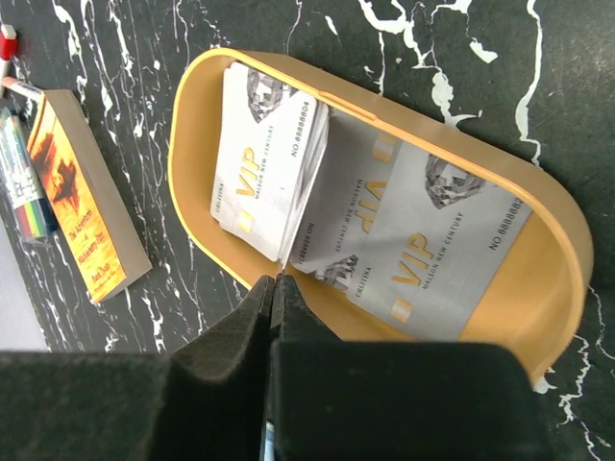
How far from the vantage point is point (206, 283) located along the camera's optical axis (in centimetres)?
30.6

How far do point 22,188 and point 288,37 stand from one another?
16.65 inches

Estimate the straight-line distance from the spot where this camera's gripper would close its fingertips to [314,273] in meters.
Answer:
0.062

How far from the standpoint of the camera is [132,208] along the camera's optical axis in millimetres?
348

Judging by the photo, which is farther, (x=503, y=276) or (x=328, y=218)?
(x=328, y=218)

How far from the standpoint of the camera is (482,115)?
0.521ft

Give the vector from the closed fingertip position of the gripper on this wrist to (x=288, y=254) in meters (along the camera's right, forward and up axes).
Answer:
(0.003, 0.057, 0.007)

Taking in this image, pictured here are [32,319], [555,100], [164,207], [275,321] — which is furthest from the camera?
[32,319]

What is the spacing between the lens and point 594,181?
14.2cm

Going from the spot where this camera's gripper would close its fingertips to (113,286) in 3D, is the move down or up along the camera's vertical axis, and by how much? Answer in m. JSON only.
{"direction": "down", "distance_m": 0.030}

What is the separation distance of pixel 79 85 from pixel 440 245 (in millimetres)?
335

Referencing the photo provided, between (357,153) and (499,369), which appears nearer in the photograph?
(499,369)

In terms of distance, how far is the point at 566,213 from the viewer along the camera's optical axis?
0.412ft

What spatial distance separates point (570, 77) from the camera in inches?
5.47

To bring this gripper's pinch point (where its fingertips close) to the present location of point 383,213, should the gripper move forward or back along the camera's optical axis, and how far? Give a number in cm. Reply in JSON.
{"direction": "forward", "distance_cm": 3.3}

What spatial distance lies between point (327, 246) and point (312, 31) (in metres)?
0.101

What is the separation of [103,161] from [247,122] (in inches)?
8.56

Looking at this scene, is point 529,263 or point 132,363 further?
point 529,263

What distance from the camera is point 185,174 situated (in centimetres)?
22.1

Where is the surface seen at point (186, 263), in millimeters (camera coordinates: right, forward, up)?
(-92, 315, -25)

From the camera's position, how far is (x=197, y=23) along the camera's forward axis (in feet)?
0.793

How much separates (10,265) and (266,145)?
2.131 feet

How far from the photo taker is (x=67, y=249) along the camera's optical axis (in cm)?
46.8

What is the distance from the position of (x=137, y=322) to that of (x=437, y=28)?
362mm

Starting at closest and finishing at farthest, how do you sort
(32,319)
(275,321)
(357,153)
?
(275,321)
(357,153)
(32,319)

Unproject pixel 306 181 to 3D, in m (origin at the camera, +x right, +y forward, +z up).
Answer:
(-0.001, 0.182, 0.021)

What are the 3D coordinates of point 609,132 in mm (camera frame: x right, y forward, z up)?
(97, 136, 32)
